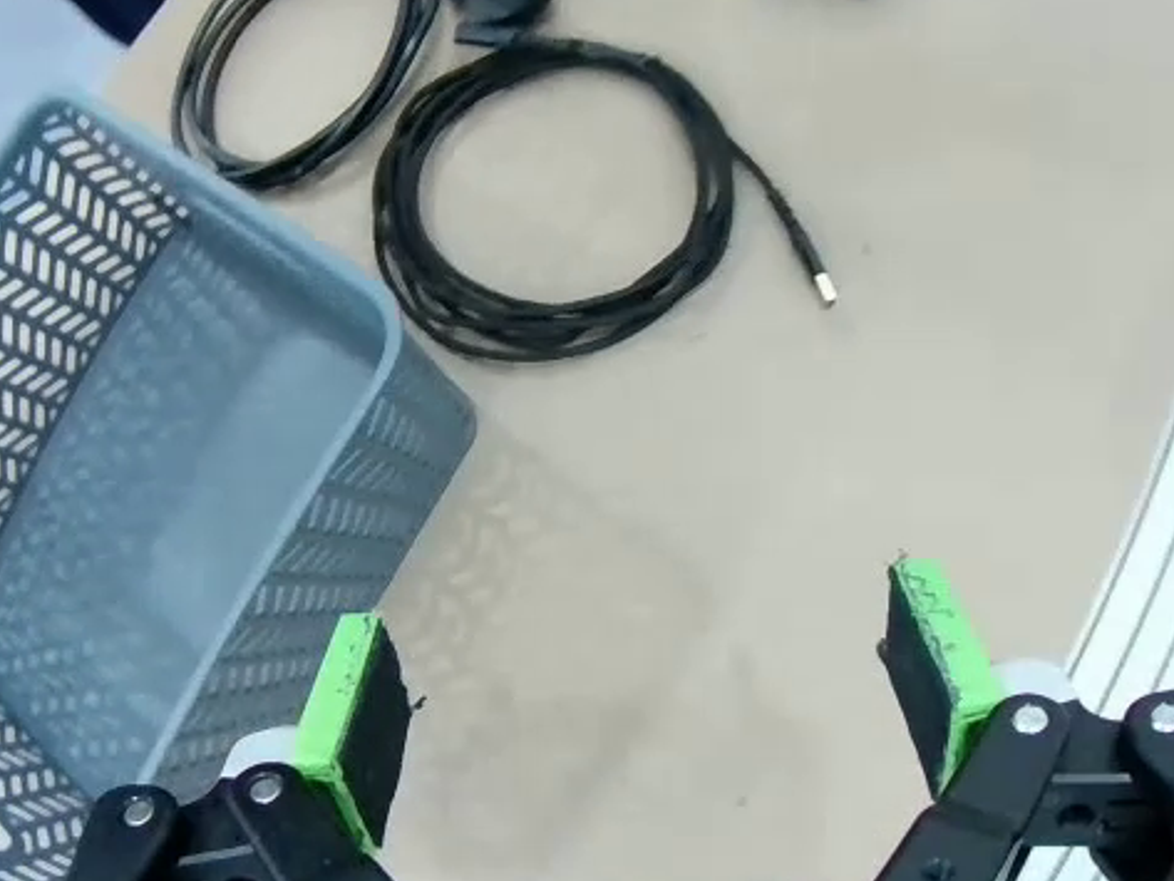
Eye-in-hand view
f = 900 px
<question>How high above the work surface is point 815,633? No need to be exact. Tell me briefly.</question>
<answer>Its height is 0 cm.</answer>
